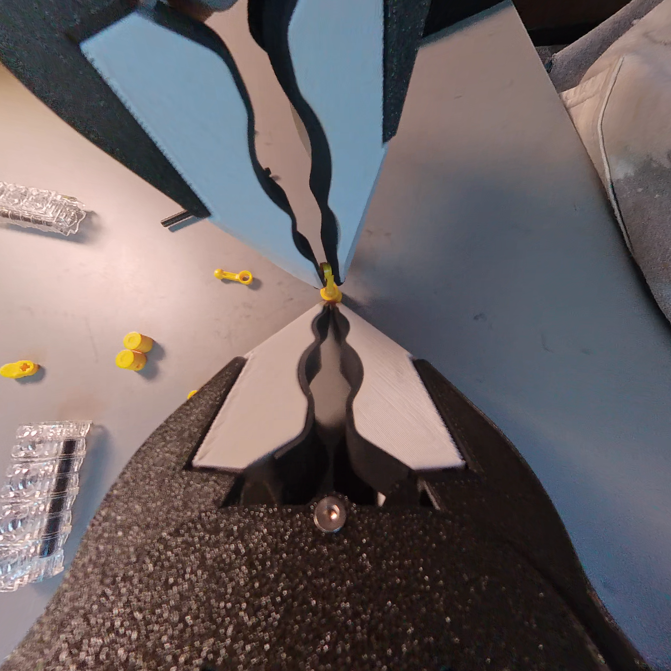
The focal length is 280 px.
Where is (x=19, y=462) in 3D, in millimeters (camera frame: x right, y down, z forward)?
(-142, 57, 126)

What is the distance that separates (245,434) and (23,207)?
0.691ft

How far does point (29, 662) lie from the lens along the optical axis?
0.039m

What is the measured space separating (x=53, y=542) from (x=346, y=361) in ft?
0.506

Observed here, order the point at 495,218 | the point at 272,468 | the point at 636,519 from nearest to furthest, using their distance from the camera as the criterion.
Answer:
the point at 272,468 < the point at 636,519 < the point at 495,218

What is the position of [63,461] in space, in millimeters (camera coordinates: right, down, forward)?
(-128, 59, 132)

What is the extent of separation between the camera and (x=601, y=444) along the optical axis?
0.128 metres

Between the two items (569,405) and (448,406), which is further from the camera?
(569,405)

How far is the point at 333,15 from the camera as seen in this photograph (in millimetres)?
62

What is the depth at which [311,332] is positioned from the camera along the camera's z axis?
110 mm

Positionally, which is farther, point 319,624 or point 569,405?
point 569,405

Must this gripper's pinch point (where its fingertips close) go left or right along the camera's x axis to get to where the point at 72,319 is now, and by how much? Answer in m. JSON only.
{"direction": "left", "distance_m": 0.154}

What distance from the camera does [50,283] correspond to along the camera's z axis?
172mm

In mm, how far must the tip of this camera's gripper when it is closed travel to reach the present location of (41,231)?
201

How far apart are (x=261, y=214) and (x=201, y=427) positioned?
67 millimetres

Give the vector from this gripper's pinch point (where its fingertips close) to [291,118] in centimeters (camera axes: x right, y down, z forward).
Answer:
(-3.1, -13.6, 4.2)

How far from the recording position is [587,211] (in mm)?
160

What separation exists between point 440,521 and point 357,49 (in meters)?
0.105

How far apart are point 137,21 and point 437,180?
16.0 centimetres

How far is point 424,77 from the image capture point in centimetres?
19.6

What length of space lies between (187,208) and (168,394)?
10.5cm

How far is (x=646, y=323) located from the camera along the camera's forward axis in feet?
0.462

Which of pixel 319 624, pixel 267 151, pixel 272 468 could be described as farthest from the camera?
pixel 267 151

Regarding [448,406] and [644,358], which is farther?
[644,358]

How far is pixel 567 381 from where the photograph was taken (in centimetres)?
13.7

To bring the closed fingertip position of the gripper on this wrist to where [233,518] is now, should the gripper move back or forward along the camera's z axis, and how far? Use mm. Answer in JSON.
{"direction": "back", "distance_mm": 102}

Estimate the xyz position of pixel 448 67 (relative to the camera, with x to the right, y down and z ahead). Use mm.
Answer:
(79, -187, 197)
